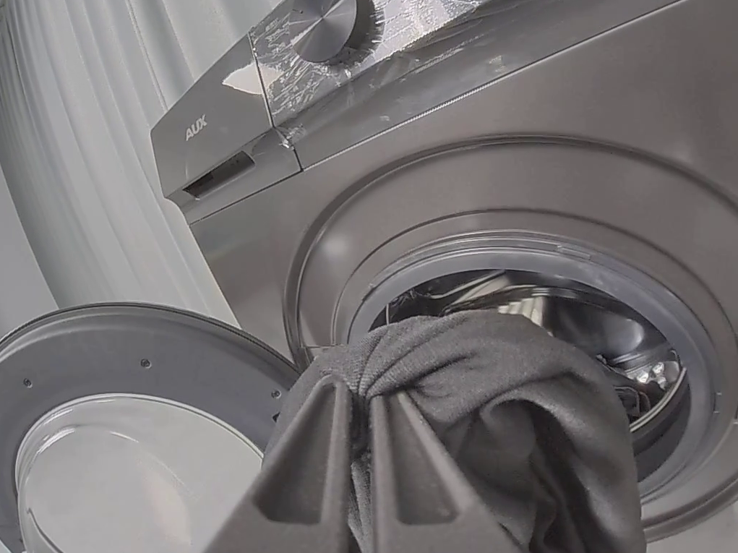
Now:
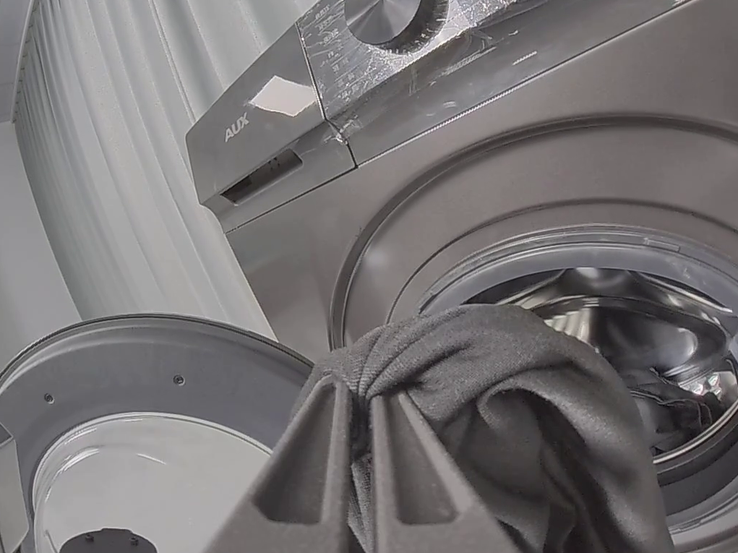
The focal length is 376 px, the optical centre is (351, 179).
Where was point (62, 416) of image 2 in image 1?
[40, 399]
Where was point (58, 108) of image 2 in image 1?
[30, 91]
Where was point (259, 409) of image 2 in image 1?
[219, 390]
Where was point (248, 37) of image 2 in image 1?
[216, 26]
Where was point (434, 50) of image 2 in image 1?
[368, 69]
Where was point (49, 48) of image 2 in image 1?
[21, 30]
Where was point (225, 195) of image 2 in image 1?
[187, 190]
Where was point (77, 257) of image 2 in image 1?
[51, 242]
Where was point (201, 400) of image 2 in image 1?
[167, 382]
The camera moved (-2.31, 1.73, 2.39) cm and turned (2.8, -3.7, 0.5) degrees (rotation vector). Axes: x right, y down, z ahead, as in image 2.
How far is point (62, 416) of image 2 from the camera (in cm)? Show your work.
Match in image 1: (40, 399)
Lens distortion: too large to triangulate
Estimated depth ≈ 25.5 cm
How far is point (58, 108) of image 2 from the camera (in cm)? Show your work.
Match in image 1: (30, 91)
Lens distortion: too large to triangulate
Estimated depth ≈ 218.4 cm
